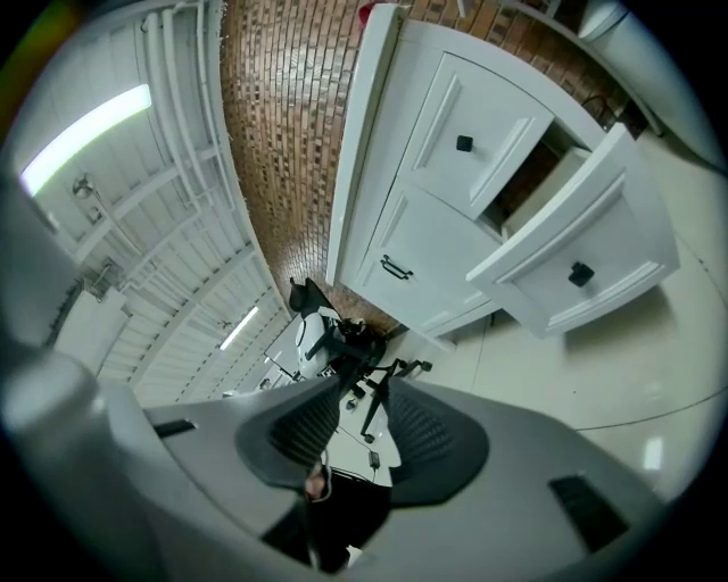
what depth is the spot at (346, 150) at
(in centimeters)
33.8

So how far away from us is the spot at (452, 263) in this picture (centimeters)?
47.4

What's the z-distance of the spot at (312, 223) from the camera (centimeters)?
136.7

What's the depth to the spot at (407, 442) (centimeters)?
7.7

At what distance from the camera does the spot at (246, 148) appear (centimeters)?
104.3

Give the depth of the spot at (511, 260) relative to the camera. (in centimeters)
18.6

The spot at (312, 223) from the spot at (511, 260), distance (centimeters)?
143.9

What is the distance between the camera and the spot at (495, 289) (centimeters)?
23.2

